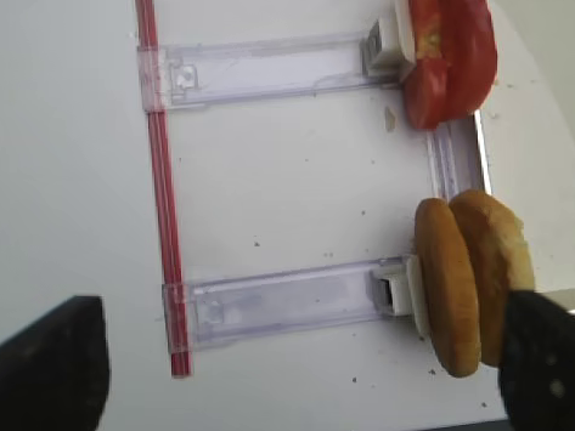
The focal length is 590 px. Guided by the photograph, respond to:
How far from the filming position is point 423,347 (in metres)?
0.352

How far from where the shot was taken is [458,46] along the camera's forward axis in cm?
29.2

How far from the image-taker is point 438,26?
0.988 ft

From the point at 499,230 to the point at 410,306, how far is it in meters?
0.062

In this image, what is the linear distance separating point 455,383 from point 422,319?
0.257 ft

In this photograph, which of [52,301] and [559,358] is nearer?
[559,358]

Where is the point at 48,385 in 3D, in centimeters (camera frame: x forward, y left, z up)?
(9.7, 3.8, -2.7)

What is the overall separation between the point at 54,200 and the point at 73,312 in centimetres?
26.0

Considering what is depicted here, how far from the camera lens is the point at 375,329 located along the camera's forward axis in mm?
352

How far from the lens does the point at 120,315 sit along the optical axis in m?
0.346

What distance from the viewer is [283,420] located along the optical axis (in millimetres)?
348

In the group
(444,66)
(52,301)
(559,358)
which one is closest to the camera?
(559,358)

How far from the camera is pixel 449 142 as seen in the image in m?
0.354

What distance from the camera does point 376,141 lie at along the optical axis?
35.6 cm

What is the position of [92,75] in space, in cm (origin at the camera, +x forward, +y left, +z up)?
(35.1, 11.4, 8.2)

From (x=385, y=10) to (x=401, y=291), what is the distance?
0.172 metres

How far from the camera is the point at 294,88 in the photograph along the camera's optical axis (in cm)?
35.5

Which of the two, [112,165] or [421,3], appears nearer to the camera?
[421,3]

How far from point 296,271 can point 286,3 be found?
16.2 cm

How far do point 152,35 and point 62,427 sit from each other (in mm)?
292

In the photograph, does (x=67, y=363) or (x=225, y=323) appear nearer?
(x=67, y=363)

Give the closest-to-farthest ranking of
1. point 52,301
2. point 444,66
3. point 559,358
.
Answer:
point 559,358, point 444,66, point 52,301

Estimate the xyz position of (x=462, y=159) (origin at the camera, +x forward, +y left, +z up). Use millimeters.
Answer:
(352, -104, 33)
